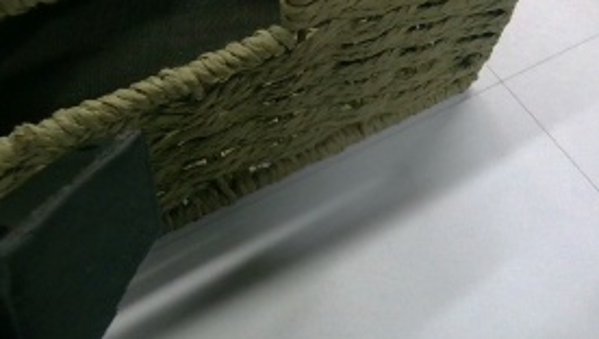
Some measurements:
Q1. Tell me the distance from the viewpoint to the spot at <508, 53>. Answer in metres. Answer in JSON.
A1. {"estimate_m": 0.208}

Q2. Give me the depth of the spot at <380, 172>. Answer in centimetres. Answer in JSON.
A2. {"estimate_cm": 17.4}

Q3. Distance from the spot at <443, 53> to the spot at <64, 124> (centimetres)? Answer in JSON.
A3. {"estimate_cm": 11.9}

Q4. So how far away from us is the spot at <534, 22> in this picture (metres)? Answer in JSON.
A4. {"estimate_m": 0.219}

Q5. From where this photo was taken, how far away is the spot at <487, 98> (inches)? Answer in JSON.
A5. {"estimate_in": 7.6}

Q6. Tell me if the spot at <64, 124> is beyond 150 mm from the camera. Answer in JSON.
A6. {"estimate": false}

